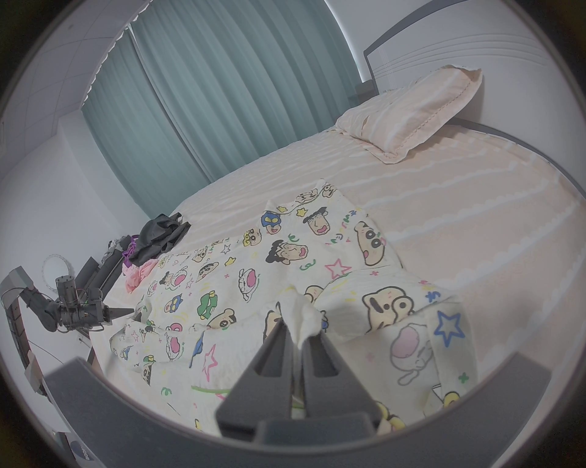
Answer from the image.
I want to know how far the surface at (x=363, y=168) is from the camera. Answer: About 32.6 cm
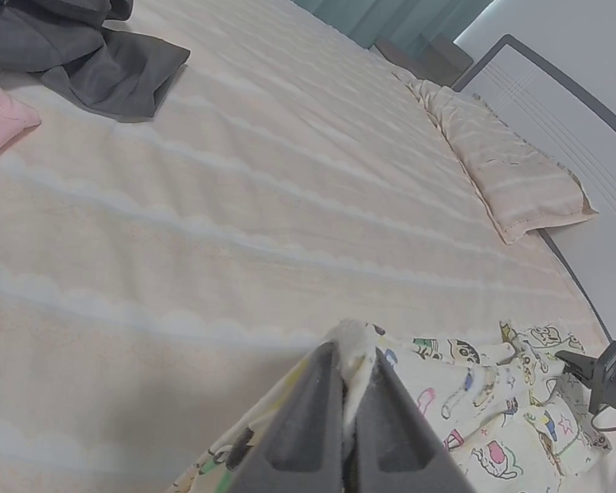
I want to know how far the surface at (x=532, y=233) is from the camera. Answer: About 80.7 cm
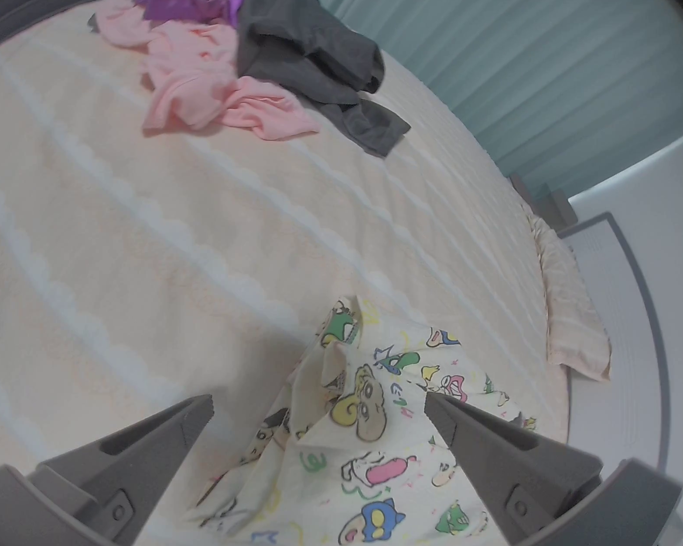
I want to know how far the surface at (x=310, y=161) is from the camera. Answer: About 21.1 cm
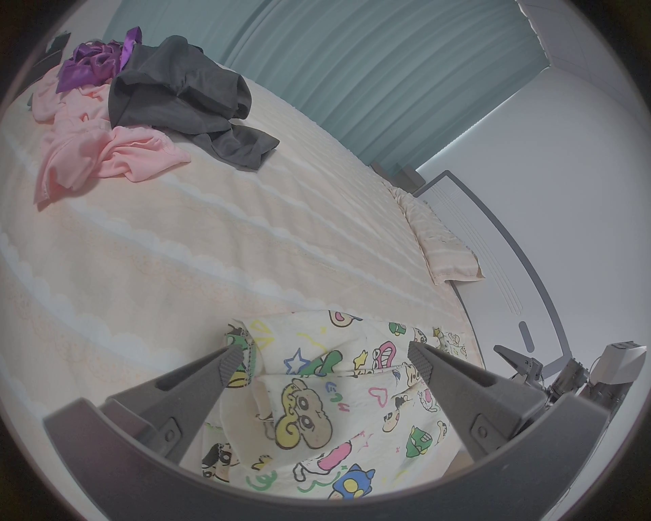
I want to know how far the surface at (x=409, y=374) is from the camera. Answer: About 20.1 cm
